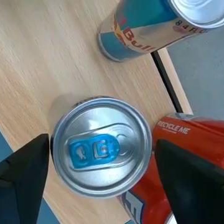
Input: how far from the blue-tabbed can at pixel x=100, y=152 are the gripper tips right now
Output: 0.010 metres
